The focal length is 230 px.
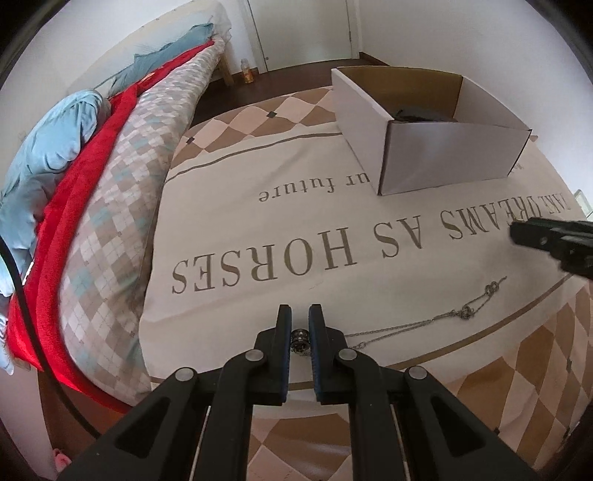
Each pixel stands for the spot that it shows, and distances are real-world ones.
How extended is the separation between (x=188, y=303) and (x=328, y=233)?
11.8 cm

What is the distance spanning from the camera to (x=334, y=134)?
22.1 cm

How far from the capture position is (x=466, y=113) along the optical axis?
0.623ft

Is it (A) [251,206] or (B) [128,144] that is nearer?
(A) [251,206]

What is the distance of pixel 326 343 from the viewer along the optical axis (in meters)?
0.085

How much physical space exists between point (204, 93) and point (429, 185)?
2146mm

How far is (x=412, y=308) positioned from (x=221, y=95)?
6.401 feet

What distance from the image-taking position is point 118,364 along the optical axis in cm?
16.0

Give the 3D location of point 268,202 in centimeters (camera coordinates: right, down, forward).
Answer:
(-2.5, -4.1, 18.7)

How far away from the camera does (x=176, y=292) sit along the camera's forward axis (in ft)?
0.525

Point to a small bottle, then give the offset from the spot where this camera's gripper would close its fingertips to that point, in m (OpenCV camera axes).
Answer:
(246, 72), offset (-0.424, -1.515, 1.281)

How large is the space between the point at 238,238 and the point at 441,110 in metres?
0.292

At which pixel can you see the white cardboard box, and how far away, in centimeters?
(445,159), 14.0 centimeters

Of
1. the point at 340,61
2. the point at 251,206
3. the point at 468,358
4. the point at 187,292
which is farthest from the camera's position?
the point at 340,61

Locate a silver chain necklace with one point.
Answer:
(459, 314)

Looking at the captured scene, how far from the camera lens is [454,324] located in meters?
0.118

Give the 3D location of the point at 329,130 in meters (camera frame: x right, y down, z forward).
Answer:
(0.035, -0.134, 0.225)

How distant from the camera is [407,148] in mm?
130

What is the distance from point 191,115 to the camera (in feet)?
1.464
